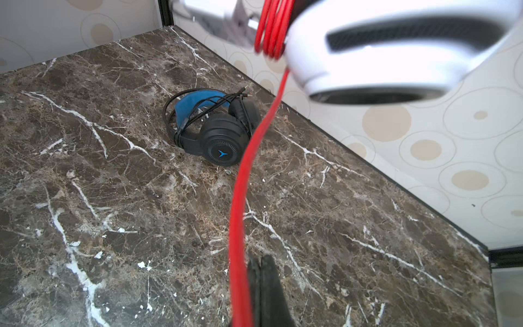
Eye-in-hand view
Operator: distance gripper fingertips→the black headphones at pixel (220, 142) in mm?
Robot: 265
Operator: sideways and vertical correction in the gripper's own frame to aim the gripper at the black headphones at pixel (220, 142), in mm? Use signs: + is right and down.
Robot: -70, 34
